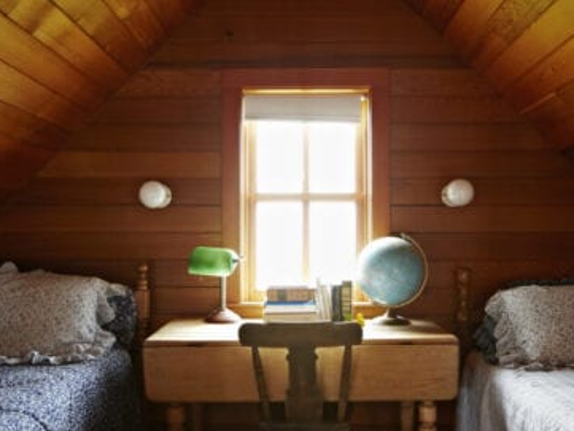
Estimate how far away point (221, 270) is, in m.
2.400
